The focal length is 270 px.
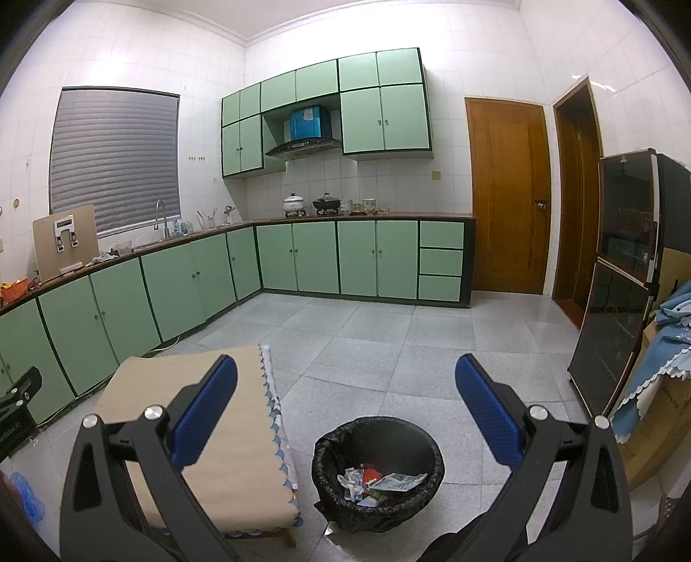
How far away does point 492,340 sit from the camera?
1585 millimetres

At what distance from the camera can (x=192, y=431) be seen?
0.070 metres

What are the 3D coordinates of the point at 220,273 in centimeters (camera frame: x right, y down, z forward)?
(-116.0, -7.5, 220.1)

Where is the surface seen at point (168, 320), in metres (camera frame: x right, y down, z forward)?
(-1.380, 0.297, 1.675)

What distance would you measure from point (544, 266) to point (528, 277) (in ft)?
0.715

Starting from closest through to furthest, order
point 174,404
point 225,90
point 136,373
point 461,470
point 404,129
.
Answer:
point 174,404
point 136,373
point 461,470
point 404,129
point 225,90

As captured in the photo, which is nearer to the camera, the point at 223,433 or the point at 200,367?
the point at 223,433

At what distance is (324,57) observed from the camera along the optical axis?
7.370 feet

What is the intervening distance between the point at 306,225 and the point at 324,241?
0.746 ft

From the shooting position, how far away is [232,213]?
2.930 metres

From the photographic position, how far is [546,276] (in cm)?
220.5

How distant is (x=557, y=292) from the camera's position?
6.757ft

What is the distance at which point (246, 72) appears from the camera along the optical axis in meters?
2.585

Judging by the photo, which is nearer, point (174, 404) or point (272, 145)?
point (174, 404)

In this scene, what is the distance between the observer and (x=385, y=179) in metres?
2.523

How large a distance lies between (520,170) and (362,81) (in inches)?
67.99

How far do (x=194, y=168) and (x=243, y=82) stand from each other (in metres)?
1.563

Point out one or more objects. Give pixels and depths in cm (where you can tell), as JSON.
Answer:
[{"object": "round bin", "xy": [426, 450], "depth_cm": 62.3}, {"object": "blue cloth", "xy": [665, 342]}, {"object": "dark glass cabinet", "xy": [622, 303]}]
